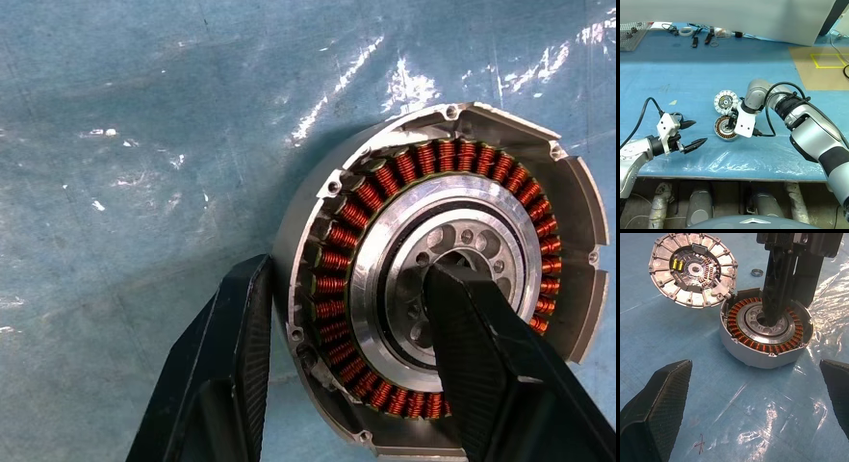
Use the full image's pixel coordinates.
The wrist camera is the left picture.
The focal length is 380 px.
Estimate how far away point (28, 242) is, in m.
0.095
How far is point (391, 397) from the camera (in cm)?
10.2
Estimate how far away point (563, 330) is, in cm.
11.4
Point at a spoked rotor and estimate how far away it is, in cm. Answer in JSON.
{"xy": [391, 207], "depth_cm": 9.4}
